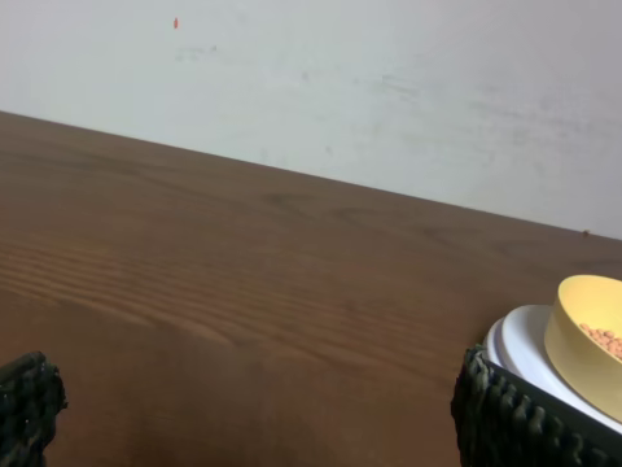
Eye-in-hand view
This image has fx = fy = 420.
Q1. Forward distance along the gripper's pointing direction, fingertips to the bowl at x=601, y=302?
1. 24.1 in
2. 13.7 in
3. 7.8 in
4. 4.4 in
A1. 3.

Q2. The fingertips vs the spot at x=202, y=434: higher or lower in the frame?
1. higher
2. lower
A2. 1.

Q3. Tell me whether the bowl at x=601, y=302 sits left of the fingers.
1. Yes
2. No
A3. 2.

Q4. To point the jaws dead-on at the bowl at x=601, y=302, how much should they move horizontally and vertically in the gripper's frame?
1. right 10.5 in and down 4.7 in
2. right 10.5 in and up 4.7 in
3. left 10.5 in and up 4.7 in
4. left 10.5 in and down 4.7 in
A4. 1.

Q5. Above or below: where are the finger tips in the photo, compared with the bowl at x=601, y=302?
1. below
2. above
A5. 1.

